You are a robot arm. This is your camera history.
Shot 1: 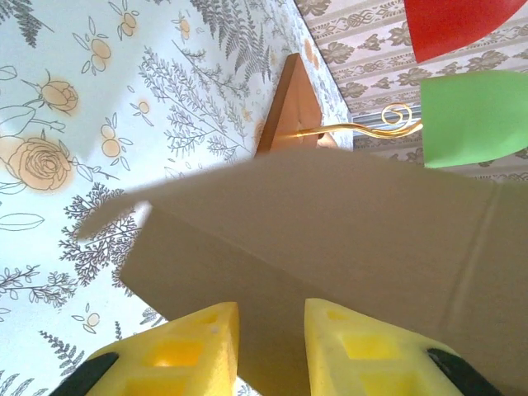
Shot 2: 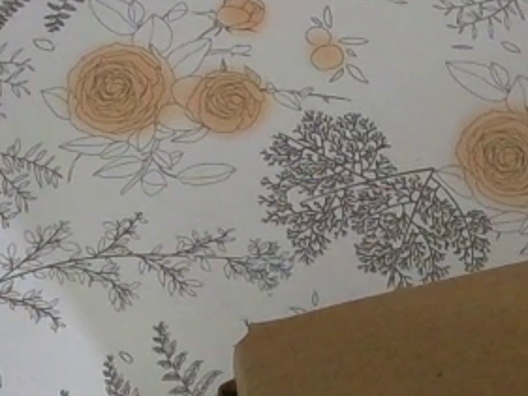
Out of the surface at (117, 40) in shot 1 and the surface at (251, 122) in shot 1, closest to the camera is the surface at (117, 40) in shot 1.
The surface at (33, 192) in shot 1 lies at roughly 159 mm from the camera.
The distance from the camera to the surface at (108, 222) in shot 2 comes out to 256 mm.
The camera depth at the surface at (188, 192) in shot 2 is 261 mm.
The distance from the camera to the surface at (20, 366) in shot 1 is 149 mm.
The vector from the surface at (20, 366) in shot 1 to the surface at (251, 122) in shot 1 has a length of 287 mm.
